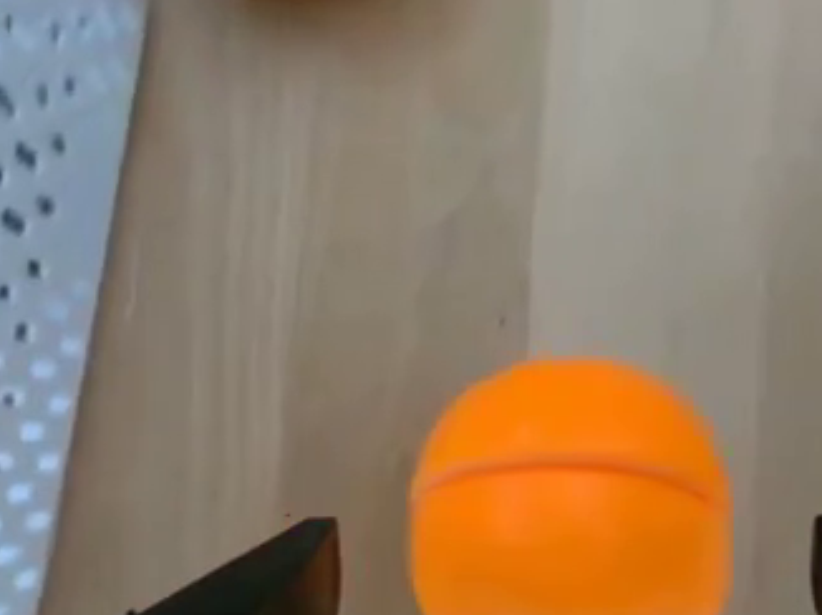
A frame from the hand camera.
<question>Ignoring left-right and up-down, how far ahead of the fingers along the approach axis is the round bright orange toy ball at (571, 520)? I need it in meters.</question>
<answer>0.006</answer>
